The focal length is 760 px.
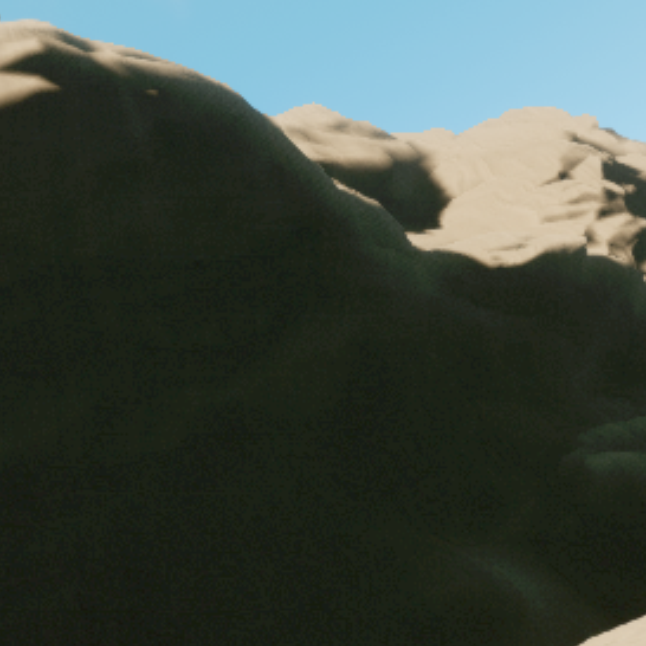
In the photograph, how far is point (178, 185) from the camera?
32546 millimetres

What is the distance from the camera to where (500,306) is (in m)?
45.8

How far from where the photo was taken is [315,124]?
73014 millimetres

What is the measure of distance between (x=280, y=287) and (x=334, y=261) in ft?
11.8

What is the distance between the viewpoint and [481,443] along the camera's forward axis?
36909 millimetres

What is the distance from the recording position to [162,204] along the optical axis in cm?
3221

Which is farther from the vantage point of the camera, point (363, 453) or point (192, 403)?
point (363, 453)

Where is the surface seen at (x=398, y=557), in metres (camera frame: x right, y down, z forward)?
(2.45, 8.31, 28.94)

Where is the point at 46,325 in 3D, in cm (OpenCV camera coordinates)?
(-961, 7, 2502)

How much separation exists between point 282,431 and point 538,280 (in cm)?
2366

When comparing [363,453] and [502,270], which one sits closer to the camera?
[363,453]

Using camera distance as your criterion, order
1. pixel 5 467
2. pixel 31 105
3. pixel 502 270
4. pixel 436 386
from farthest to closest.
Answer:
pixel 502 270 > pixel 436 386 > pixel 31 105 > pixel 5 467

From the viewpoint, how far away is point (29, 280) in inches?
1016

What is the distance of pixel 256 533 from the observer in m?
26.8

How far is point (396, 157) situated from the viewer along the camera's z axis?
238 ft

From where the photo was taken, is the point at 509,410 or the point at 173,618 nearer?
the point at 173,618

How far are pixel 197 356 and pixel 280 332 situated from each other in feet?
13.4

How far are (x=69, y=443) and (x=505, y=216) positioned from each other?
46075 mm

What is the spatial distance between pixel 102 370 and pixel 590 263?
35.0m

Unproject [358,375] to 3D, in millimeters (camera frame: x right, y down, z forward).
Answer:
(1346, 2230, 35277)

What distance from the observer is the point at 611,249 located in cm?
5815

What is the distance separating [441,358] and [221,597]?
19.6m

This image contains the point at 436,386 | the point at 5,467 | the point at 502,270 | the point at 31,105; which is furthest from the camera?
the point at 502,270
